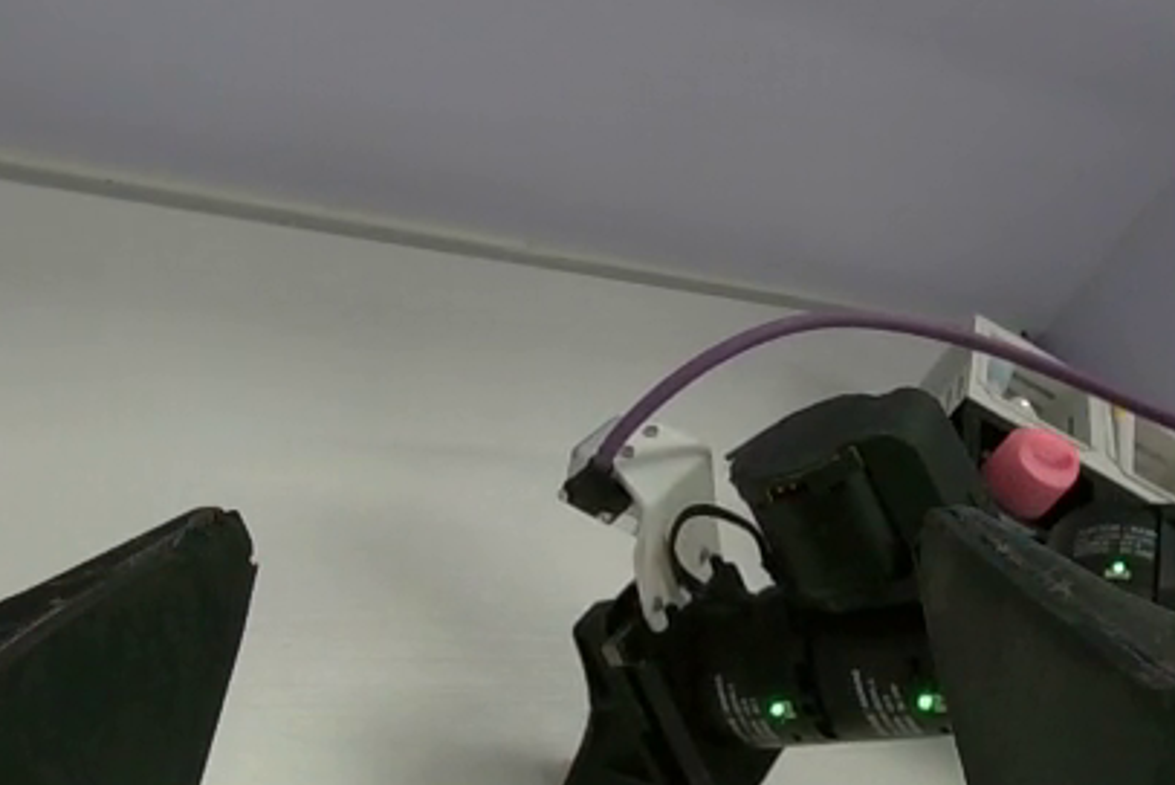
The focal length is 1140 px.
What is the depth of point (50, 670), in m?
0.101
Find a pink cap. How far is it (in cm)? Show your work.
Pixel: (1031, 467)
Edges: (1001, 444), (1059, 496)
Span in pixels = √((1059 - 1001)² + (496 - 444)²) = 78 px
Actual span ≈ 4.0 cm
Depth = focal length · actual span / span in pixels = 1140 · 4.0 / 78 = 58.5 cm
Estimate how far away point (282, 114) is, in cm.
71.3
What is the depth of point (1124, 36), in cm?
86.8
